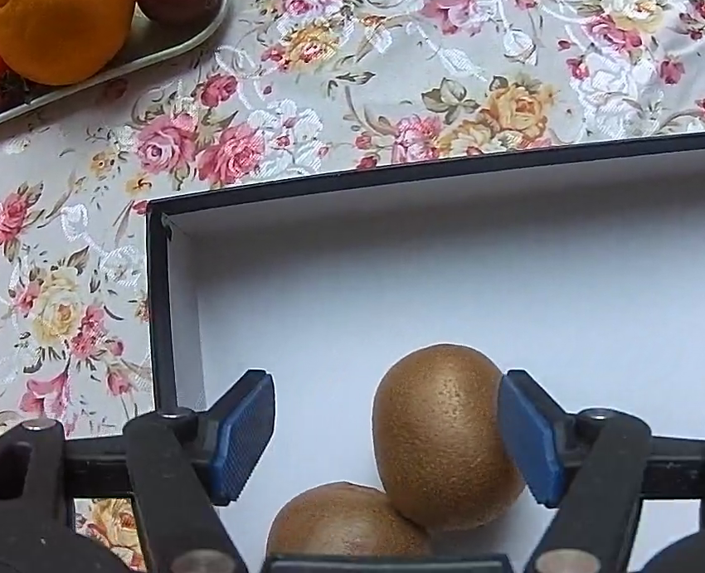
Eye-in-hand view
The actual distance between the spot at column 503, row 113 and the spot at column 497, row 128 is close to 0.8 cm.
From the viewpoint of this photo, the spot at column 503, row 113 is 23.5 cm away.
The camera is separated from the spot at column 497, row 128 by 23.3 cm.
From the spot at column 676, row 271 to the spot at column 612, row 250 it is 2.8 cm.
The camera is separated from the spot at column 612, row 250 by 21.8 cm.
